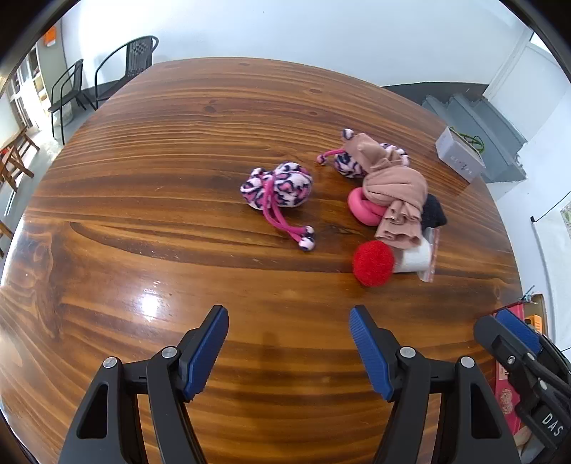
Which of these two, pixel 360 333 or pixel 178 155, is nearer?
pixel 360 333

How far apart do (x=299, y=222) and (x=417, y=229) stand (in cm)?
11.5

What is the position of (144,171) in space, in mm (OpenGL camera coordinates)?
(-179, 98, -216)

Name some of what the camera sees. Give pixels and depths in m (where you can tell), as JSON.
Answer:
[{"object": "tan cloth", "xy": [396, 193], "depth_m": 0.176}, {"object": "white roll", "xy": [416, 258], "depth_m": 0.188}, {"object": "pink ring", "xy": [362, 209]}, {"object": "red ball", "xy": [373, 263], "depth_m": 0.175}, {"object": "spotted pouch", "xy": [277, 186], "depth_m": 0.190}, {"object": "black cloth", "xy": [434, 214], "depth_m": 0.201}]

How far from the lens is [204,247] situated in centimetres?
19.2

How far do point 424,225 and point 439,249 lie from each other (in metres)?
0.073

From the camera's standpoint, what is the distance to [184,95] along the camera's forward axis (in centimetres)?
30.2

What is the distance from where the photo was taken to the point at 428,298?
209 mm

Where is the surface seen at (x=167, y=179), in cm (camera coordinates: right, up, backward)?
(-14.0, 8.3, -21.7)

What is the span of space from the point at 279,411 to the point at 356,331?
103 mm

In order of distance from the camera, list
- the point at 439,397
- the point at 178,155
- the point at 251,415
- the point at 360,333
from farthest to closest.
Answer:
the point at 178,155, the point at 439,397, the point at 251,415, the point at 360,333

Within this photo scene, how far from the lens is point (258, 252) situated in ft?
0.652

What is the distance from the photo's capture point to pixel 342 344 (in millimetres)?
175

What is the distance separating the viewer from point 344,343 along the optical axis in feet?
0.576

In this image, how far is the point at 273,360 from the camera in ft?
0.529

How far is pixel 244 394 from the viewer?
0.145m

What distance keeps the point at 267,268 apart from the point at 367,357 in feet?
0.408

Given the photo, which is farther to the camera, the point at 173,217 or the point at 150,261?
the point at 173,217
